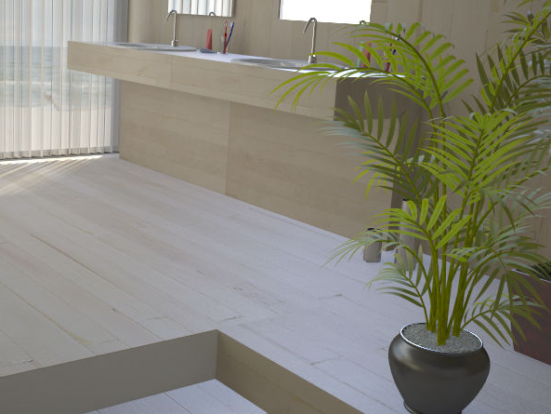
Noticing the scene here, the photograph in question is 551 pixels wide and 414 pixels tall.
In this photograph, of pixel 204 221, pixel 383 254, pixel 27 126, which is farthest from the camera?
pixel 27 126

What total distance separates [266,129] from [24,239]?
1.42 meters

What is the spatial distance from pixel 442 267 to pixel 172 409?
93 centimetres

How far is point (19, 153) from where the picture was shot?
5.09 meters

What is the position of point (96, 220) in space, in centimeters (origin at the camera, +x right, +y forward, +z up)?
(-85, 387, -7)

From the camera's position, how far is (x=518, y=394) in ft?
7.80

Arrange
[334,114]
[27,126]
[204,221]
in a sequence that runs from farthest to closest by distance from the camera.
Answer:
[27,126] > [204,221] > [334,114]

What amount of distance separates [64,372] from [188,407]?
0.40 metres

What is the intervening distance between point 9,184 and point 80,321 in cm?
210

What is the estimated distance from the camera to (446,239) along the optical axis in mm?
2018

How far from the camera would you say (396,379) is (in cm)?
217

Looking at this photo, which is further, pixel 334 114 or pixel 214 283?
pixel 334 114

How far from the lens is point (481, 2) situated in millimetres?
3389

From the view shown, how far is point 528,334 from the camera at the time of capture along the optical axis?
2638 mm

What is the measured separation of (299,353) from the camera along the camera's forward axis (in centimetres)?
253

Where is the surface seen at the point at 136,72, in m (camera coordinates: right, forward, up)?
(-0.77, 4.48, 0.74)

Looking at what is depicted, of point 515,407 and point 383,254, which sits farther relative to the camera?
point 383,254

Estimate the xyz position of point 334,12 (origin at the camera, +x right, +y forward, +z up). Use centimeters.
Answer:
(28, 403, 95)

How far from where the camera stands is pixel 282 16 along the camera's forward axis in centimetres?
432

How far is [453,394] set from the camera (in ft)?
6.87

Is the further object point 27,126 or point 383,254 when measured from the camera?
point 27,126

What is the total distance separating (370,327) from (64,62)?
3.22m

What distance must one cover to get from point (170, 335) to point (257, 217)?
1.65m
